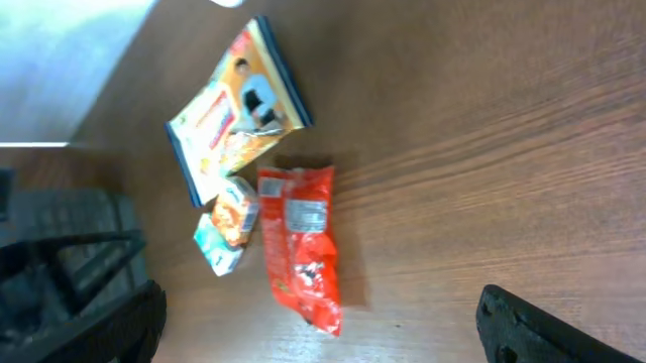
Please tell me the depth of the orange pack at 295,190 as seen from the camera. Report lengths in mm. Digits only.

327

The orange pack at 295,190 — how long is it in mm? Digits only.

163

